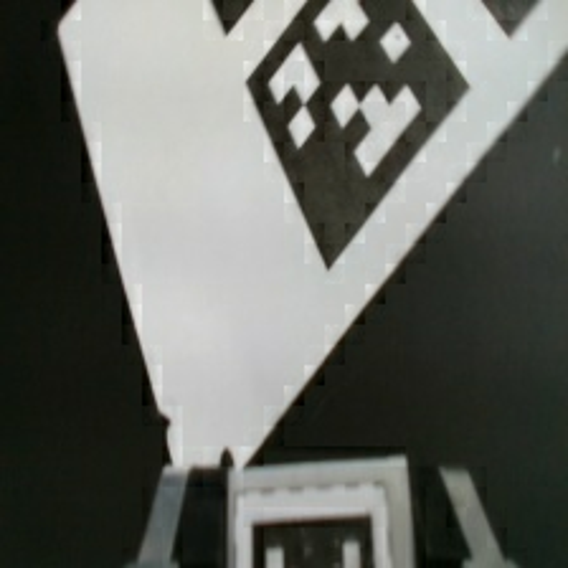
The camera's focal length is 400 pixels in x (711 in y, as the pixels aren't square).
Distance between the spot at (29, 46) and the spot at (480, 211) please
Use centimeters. 17.4 cm
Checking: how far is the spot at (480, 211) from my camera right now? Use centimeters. 10.2 cm
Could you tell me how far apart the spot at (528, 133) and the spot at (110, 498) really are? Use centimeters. 12.6 cm
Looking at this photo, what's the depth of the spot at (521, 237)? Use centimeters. 9.8 cm
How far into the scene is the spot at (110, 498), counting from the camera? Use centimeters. 11.4 cm
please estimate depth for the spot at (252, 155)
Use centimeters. 12.4 cm
